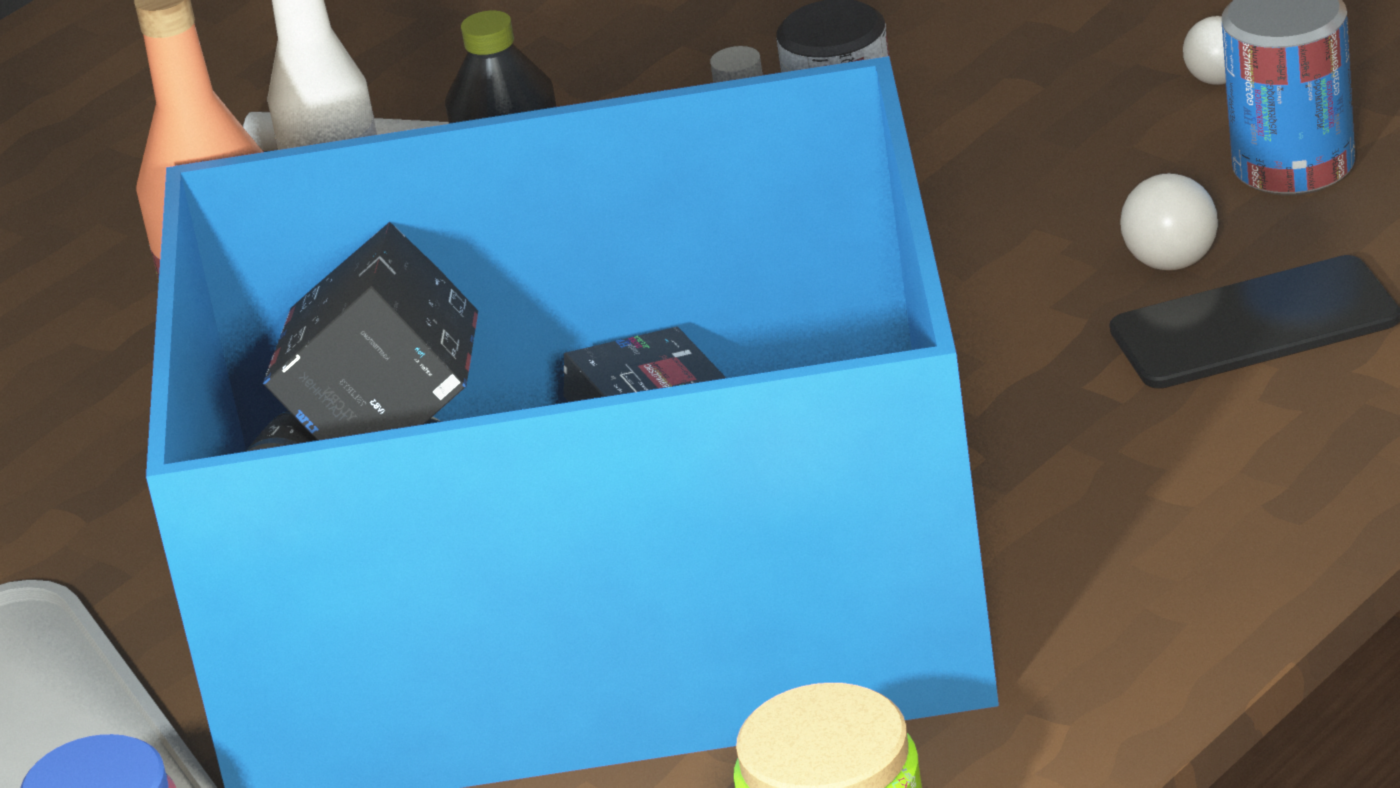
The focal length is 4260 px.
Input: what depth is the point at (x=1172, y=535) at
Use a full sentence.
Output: The distance between the lens and the point at (x=1172, y=535) is 2.30 metres.
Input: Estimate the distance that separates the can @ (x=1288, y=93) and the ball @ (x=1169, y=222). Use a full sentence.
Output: In the real scene, the can @ (x=1288, y=93) and the ball @ (x=1169, y=222) are separated by 0.12 metres, point to point.
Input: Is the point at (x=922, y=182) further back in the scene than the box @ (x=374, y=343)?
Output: Yes
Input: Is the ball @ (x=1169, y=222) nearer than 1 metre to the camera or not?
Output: No
